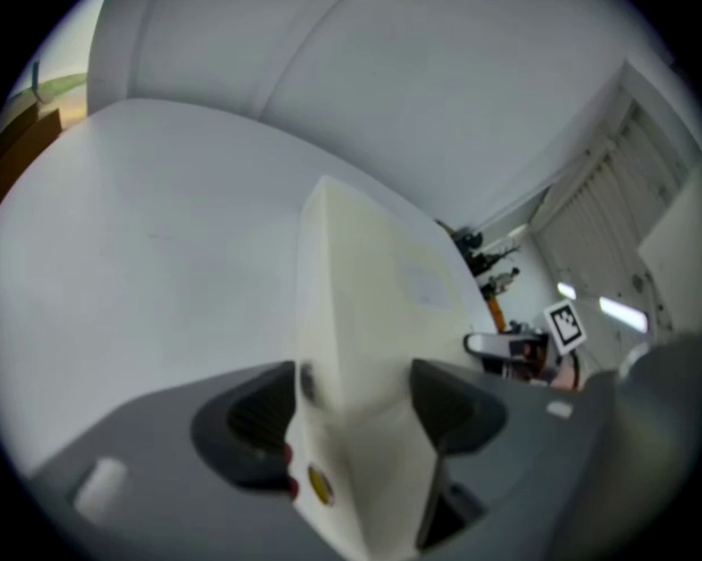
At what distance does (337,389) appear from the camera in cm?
7.1

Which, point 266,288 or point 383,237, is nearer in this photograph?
point 266,288

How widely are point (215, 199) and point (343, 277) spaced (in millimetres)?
150

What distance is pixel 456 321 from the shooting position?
0.612 ft

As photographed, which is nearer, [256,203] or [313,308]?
[313,308]

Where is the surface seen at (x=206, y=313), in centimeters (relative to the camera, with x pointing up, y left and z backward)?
(-2.3, 9.8, -9.6)

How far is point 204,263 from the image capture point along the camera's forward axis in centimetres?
10.8

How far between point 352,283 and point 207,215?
0.469 feet

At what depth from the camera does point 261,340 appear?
113 mm

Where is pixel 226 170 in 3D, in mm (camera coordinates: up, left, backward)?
(127, 145, -154)

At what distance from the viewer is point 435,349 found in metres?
0.138

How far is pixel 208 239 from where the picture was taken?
11.6cm

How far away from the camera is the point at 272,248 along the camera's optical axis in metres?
0.152

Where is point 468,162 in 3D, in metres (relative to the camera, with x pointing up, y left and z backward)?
(0.498, -0.491, -0.547)

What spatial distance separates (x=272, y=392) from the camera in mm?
61

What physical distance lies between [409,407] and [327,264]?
103 mm

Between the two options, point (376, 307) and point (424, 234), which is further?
point (424, 234)

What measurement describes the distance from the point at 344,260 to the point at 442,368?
86 mm

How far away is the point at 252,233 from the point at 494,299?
16.812 ft

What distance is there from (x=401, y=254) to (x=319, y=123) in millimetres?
386

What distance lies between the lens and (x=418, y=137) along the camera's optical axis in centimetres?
40.6

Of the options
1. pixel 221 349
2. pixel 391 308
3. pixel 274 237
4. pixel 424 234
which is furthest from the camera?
pixel 424 234

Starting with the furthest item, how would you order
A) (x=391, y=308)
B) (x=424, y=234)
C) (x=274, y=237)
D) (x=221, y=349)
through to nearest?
1. (x=424, y=234)
2. (x=274, y=237)
3. (x=391, y=308)
4. (x=221, y=349)
